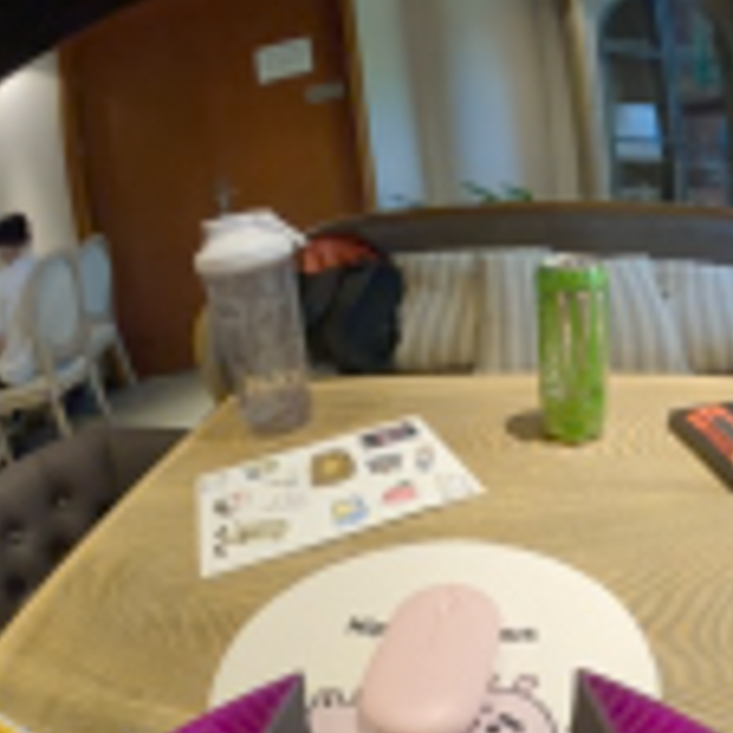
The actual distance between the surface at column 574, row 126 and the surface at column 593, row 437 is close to 2.49 metres.
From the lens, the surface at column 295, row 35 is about 2.71 metres away.
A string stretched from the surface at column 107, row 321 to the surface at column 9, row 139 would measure 1.65 metres.
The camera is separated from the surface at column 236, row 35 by 2.74 metres.
